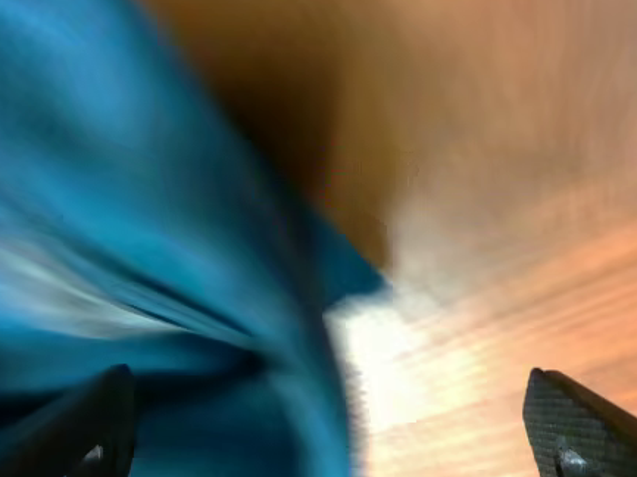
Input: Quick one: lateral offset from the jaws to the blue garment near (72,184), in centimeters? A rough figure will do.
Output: left 9 centimeters
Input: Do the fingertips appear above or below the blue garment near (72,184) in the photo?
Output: below
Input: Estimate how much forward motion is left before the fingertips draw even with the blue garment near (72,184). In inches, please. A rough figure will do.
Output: 3 inches
